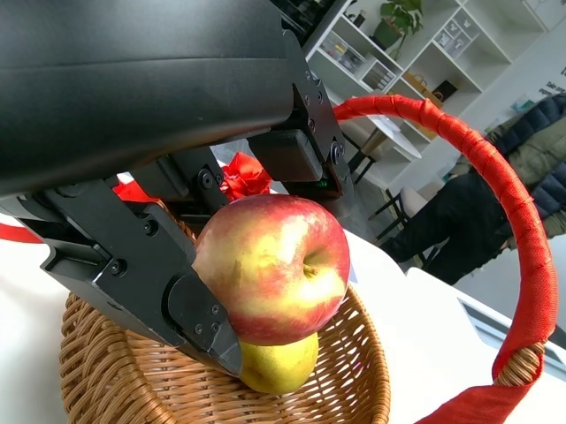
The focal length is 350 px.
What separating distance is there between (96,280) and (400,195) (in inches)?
114.10

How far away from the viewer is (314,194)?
167 millimetres

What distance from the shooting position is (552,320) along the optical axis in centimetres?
10.5

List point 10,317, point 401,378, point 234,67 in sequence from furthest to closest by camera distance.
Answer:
point 401,378 → point 10,317 → point 234,67

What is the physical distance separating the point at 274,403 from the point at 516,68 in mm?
3954

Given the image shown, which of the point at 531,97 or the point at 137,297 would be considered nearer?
the point at 137,297

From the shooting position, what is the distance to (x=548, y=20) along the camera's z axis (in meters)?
3.05

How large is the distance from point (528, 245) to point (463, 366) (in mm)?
446

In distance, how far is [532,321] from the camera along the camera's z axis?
0.11 m

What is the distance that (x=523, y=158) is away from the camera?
1.53 metres

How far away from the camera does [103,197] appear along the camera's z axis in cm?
7.7

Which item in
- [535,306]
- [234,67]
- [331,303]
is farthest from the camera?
[331,303]

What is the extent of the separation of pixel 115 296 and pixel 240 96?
0.181ft

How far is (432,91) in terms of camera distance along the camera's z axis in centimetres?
377.5

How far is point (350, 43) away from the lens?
3430 mm

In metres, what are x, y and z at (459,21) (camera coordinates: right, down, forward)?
(1.614, -1.796, 3.265)

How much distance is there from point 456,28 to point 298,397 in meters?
3.93

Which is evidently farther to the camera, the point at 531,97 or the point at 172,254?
the point at 531,97

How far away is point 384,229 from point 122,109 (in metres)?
3.21

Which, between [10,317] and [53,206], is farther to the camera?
[10,317]

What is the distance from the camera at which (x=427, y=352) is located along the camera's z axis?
17.27 inches

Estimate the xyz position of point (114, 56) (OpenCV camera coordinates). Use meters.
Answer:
(-0.030, -0.027, 0.060)

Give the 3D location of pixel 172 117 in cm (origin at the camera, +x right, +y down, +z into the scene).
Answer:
(-2.3, -1.8, 6.8)
